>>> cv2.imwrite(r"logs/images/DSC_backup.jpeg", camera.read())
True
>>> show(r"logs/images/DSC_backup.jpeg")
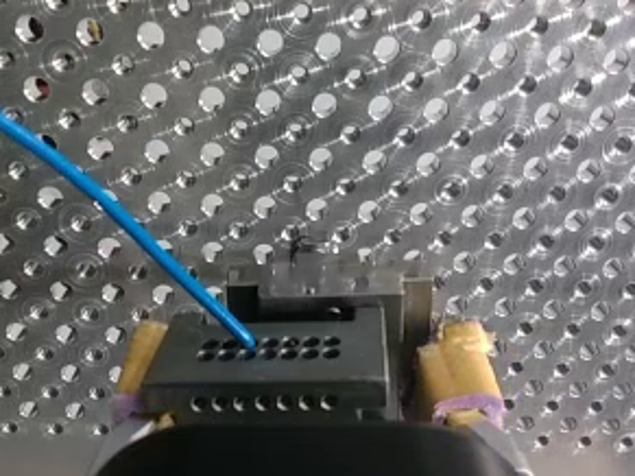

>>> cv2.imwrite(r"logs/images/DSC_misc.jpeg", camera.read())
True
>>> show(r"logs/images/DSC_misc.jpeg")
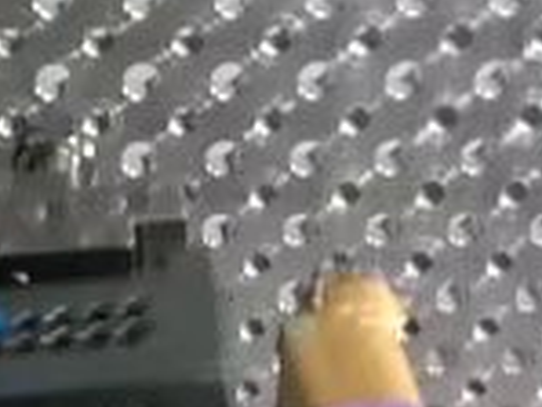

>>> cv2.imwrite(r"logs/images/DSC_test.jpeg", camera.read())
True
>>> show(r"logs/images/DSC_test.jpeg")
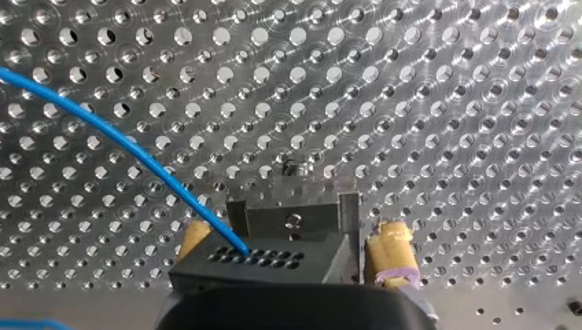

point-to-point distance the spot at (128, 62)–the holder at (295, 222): 0.159 metres
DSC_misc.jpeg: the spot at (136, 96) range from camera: 0.260 metres
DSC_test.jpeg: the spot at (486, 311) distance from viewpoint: 0.316 metres
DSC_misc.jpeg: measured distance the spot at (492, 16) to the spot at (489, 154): 0.036 metres
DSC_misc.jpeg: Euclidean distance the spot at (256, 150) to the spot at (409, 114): 0.037 metres
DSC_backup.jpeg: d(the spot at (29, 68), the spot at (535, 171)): 0.193 metres
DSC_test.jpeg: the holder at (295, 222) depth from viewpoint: 0.132 metres
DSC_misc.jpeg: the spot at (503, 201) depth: 0.287 metres
